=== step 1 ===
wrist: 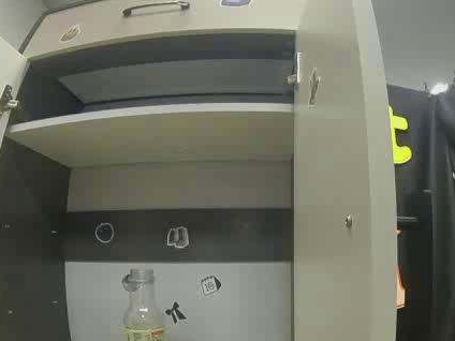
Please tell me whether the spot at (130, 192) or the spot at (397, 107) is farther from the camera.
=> The spot at (397, 107) is more distant.
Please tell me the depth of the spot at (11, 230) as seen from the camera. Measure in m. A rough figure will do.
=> I'd estimate 0.53 meters.
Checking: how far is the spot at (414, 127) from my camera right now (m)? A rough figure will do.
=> I'd say 1.14 meters.
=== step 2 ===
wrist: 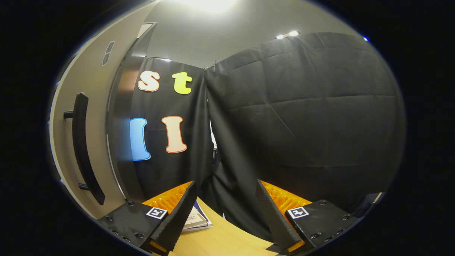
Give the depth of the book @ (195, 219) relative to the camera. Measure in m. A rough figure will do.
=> It's roughly 0.38 meters from the lens.
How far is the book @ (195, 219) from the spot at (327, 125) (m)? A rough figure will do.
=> They're about 0.79 meters apart.
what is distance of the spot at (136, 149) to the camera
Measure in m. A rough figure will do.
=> I'd estimate 0.56 meters.
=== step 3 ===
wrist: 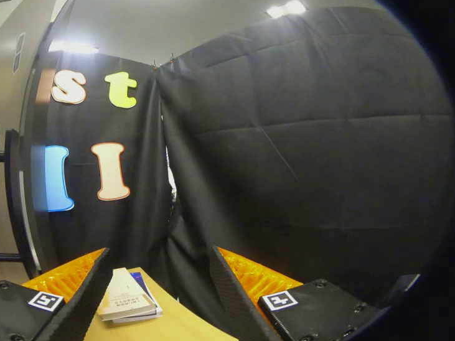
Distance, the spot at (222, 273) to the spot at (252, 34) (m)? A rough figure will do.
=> It comes to 0.94 meters.
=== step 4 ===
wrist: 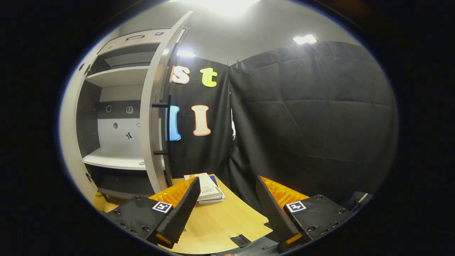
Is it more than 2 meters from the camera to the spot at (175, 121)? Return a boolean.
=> False
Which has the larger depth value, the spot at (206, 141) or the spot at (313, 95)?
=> The more distant is the spot at (206, 141).
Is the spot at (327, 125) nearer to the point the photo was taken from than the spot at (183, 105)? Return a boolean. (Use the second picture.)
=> True
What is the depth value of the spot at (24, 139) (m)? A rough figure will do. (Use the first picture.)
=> Roughly 0.51 meters from the viewpoint.
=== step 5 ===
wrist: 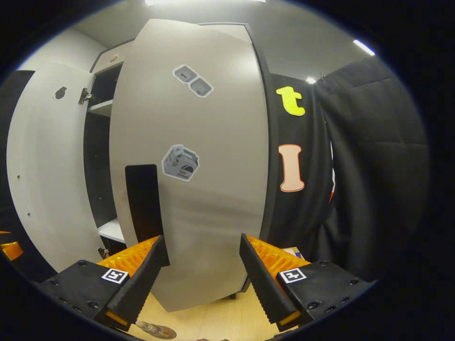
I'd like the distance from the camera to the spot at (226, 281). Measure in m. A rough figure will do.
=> 0.32 meters or so.
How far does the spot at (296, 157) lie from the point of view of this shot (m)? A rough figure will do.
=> That's 0.86 meters.
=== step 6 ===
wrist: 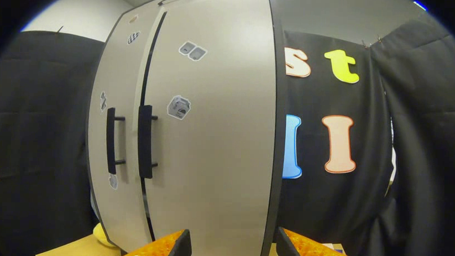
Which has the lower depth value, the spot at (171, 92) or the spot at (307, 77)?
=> Closer: the spot at (171, 92)
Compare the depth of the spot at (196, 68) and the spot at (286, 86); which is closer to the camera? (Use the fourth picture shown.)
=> That would be the spot at (286, 86).
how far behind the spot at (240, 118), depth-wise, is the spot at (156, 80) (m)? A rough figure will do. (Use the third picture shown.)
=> 0.32 meters more distance.
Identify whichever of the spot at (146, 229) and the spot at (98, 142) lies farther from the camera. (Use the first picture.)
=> The spot at (146, 229), it's more distant.
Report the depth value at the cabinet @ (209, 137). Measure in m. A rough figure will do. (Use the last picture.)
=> I'd say 0.29 meters.
